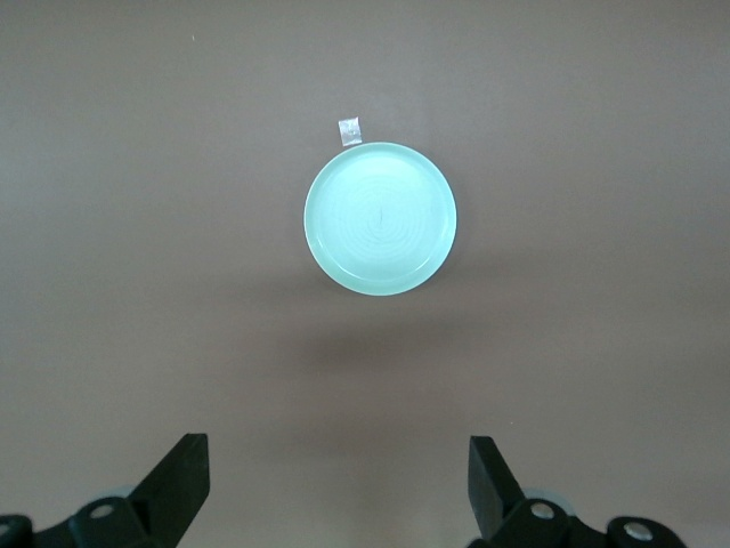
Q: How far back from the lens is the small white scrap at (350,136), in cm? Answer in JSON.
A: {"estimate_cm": 52.9}
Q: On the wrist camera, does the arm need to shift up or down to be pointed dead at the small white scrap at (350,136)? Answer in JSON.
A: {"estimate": "up"}
